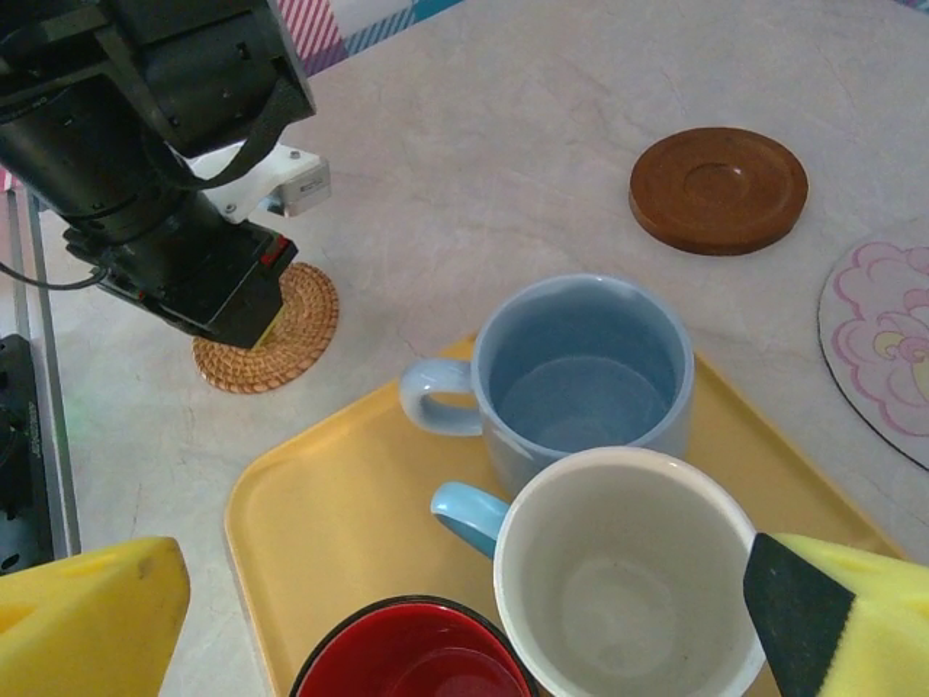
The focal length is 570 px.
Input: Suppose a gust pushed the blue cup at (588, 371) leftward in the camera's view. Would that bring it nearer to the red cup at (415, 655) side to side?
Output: yes
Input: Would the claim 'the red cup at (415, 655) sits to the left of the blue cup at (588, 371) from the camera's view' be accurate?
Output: yes
